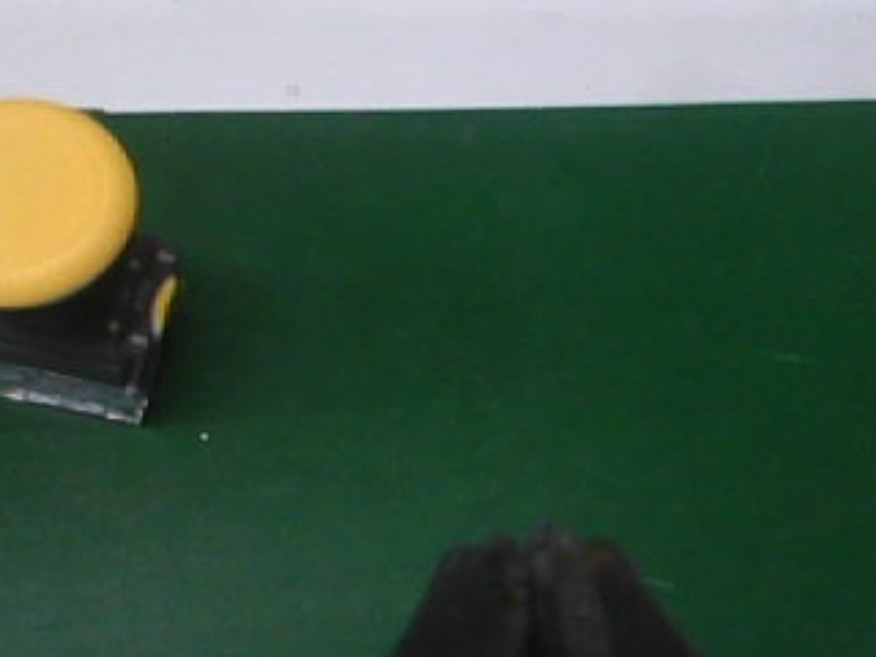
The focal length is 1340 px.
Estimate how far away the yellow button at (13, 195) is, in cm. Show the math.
Actual size ≈ 3.8 cm
Endpoints: (13, 102), (13, 307)
Apparent size = 307 - 102 = 205 px
Depth = focal length × actual size / apparent size = 1340 × 3.8 / 205 = 24.8 cm
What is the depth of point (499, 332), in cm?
31.4
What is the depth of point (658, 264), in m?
0.33
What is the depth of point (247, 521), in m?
0.29
